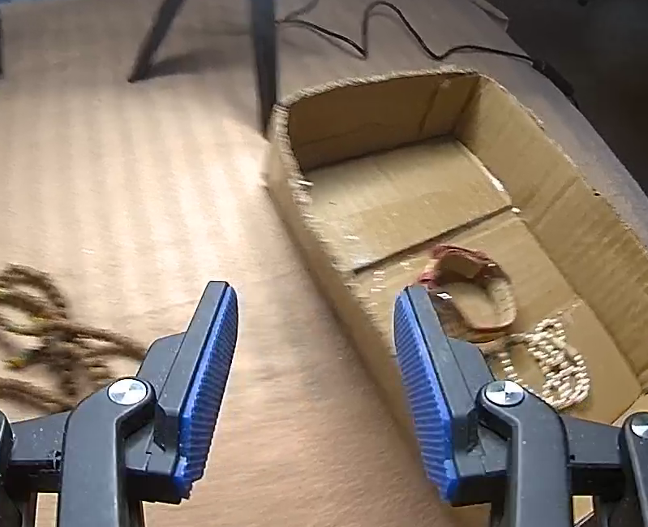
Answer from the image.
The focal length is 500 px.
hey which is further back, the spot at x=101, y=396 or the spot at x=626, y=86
The spot at x=626, y=86.
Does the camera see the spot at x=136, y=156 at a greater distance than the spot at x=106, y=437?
Yes.
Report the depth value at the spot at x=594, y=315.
Roughly 29.6cm.
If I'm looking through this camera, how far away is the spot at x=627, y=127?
Roughly 104.4cm.
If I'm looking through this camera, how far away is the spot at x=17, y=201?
Roughly 26.5cm.
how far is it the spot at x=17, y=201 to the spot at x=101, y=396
Roughly 24.5cm.
